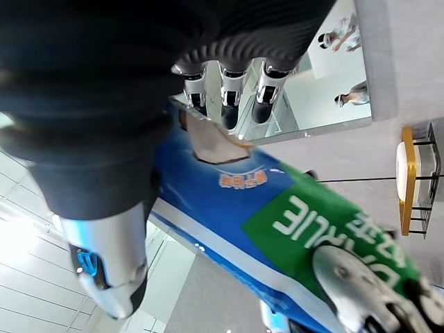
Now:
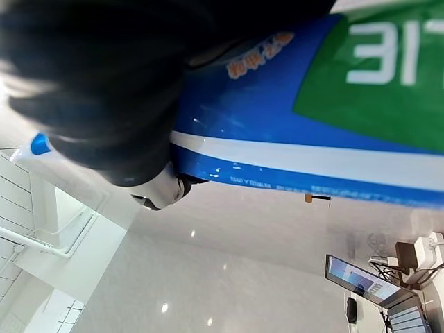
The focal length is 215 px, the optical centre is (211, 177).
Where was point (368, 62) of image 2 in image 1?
moved
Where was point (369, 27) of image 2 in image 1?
moved
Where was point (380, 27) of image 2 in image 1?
moved
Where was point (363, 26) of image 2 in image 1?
moved
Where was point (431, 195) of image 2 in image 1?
on the gripper
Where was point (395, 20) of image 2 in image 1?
on the gripper
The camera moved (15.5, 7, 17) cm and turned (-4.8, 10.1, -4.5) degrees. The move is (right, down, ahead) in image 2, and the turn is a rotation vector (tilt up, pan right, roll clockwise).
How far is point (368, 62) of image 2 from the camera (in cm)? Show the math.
Same point in image 1: it moved, so can't triangulate
Depth by eye ≈ 6.5 cm
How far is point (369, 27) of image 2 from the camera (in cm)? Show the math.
Same point in image 1: it moved, so can't triangulate
Depth by eye ≈ 6.0 cm
